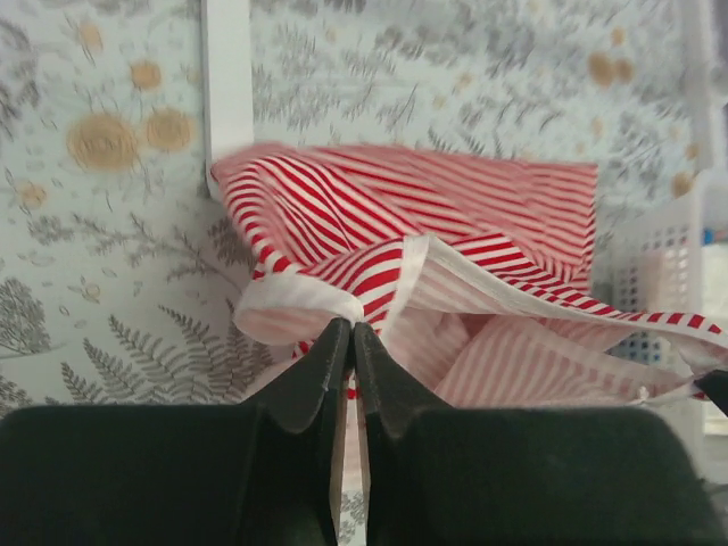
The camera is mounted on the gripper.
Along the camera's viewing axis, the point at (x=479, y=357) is 30 cm out.
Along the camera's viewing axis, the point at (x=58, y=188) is 27 cm out.
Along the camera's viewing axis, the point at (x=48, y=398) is 26 cm out.
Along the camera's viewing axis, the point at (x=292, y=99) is 34 cm out.
